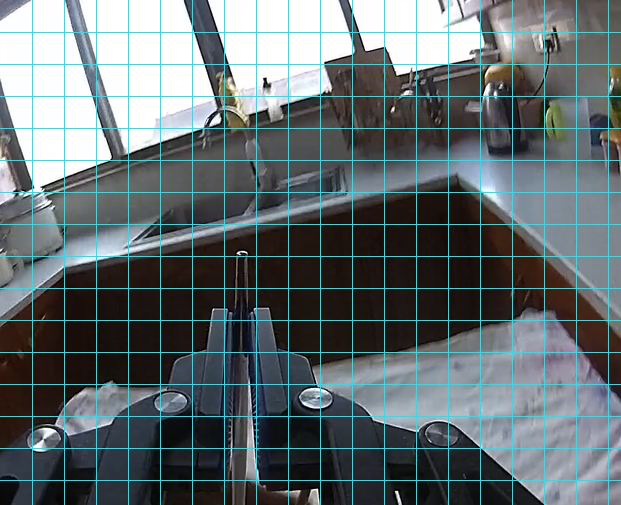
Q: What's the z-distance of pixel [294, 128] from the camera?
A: 5.6 ft
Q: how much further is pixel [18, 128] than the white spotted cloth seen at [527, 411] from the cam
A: 4.8 ft
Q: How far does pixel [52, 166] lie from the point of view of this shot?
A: 6.5 ft
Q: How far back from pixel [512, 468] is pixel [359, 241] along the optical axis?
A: 3.0 ft
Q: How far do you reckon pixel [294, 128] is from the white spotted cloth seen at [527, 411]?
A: 5.0 ft
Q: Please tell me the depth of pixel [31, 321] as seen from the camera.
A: 3.8 ft
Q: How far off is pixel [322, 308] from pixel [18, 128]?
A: 6.6 ft
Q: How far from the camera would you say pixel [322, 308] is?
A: 4.5 ft
